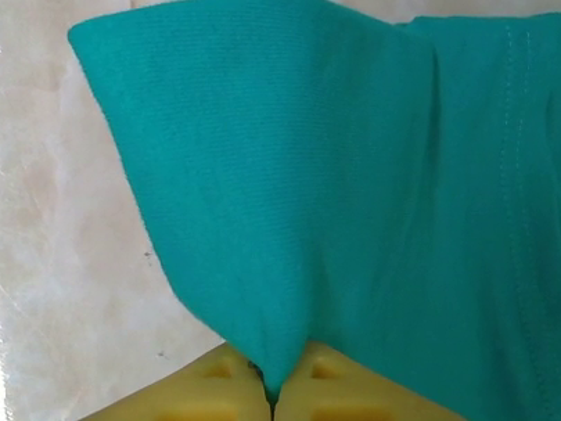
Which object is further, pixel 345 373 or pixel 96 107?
pixel 96 107

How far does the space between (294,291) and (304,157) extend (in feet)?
0.066

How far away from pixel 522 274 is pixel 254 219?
0.171 meters

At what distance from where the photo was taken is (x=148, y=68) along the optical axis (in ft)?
0.248

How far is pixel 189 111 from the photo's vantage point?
0.253 feet

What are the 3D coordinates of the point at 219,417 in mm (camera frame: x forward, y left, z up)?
(73, 8, -27)

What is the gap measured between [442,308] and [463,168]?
0.054 meters

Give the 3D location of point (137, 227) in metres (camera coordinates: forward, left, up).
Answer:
(0.191, 0.050, -0.006)

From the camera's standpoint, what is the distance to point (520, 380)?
0.712 feet

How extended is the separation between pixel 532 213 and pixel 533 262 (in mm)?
19

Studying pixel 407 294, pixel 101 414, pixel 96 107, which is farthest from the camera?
pixel 407 294

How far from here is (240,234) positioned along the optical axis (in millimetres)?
81

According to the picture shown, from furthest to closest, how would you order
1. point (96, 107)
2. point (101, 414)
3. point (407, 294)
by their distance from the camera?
point (407, 294) → point (96, 107) → point (101, 414)

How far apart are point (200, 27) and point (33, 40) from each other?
0.132 metres

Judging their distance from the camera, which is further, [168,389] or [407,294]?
[407,294]

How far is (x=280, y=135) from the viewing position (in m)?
0.080

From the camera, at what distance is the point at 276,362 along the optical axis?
0.271ft

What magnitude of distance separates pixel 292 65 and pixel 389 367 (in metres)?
0.154

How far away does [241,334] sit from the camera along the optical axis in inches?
3.28

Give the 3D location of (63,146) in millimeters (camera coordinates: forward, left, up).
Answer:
(185, 75, 22)

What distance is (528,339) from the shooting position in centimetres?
21.9

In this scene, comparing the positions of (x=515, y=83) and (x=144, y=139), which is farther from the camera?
(x=515, y=83)

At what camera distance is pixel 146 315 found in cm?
19.4
